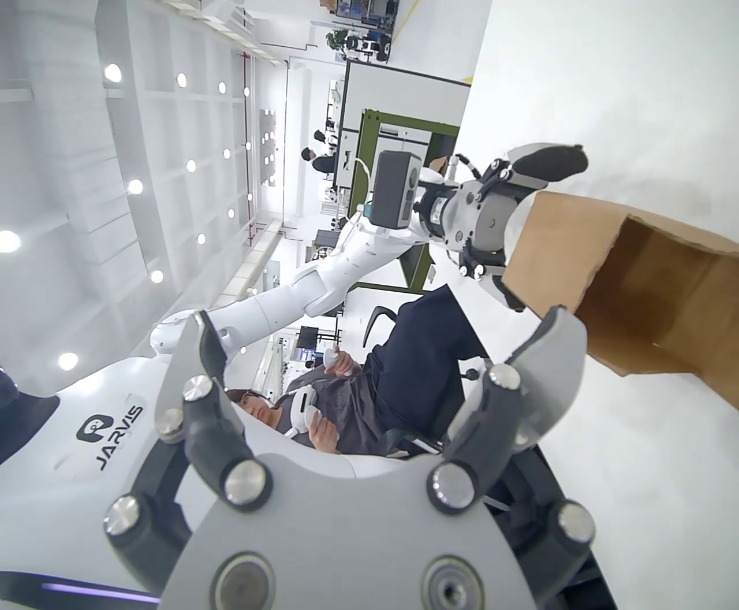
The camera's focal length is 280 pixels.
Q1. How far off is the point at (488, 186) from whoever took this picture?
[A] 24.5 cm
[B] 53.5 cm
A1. [A]

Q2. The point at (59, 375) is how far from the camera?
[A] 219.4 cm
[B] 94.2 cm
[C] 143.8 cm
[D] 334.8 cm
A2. [D]

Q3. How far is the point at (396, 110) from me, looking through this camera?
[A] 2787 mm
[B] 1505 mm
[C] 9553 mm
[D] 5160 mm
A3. [B]

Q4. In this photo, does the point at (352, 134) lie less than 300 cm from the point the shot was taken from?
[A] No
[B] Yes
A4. [B]

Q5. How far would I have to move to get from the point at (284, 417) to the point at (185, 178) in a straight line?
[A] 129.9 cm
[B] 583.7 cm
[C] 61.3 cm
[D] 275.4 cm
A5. [B]

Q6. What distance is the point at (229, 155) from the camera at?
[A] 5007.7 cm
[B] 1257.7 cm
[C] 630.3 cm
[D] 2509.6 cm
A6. [C]

